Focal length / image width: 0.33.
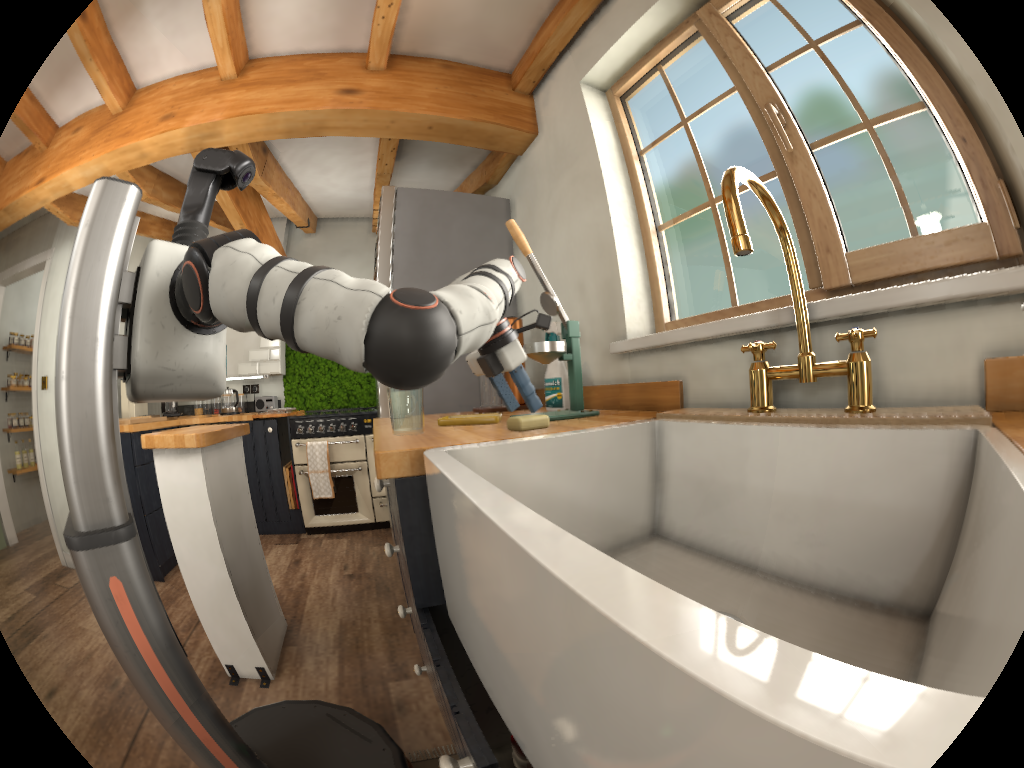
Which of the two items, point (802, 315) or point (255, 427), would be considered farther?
point (255, 427)

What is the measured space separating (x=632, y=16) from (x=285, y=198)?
2051 millimetres

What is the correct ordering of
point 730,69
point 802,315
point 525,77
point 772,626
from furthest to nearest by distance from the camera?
point 525,77, point 730,69, point 802,315, point 772,626

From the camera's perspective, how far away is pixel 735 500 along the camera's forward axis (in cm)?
43.2

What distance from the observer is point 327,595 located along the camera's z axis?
1.348 m

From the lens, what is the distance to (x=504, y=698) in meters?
0.208

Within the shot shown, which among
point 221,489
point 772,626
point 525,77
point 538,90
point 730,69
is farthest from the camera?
point 538,90

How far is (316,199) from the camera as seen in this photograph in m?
2.147

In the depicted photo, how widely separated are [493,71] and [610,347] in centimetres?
138.9

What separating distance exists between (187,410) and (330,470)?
72.72 inches

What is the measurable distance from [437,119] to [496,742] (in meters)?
1.979

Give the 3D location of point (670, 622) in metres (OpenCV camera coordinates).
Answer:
(0.049, 0.073, 0.079)

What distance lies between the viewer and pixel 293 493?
6.914 ft

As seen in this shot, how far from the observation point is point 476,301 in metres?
0.318

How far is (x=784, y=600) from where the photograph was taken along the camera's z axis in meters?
0.286

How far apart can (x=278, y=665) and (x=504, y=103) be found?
244.5 centimetres

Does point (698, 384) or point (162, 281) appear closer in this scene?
point (162, 281)

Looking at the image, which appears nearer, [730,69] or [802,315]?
[802,315]

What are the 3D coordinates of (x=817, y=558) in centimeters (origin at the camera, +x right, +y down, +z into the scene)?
(41.2, 23.5, 28.7)

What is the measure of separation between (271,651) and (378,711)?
48.7 cm

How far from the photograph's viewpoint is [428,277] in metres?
1.307

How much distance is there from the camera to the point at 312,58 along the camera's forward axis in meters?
0.778

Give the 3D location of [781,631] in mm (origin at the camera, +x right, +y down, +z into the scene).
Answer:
(315, 289, 235)
